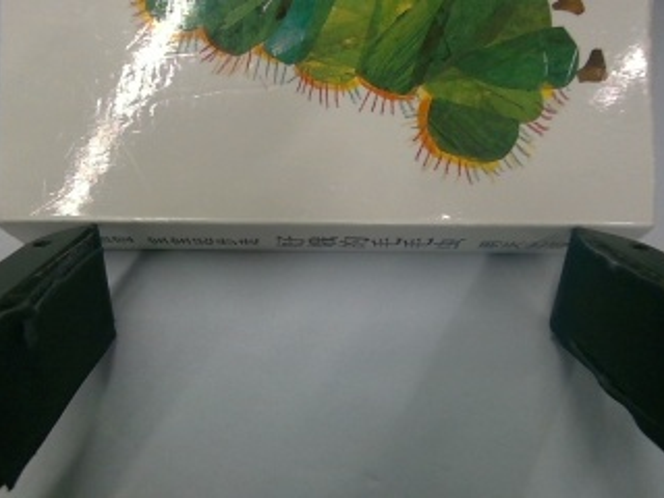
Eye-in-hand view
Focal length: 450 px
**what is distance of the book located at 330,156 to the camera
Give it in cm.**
Somewhere near 9.0 centimeters.

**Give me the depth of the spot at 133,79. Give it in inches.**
About 3.1 inches from the camera.

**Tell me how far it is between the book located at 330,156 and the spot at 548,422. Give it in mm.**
Estimated: 73 millimeters.

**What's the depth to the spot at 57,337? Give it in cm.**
6.6 centimeters.

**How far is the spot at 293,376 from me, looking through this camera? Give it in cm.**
I'd say 9.7 centimeters.

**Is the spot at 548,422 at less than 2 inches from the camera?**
No.

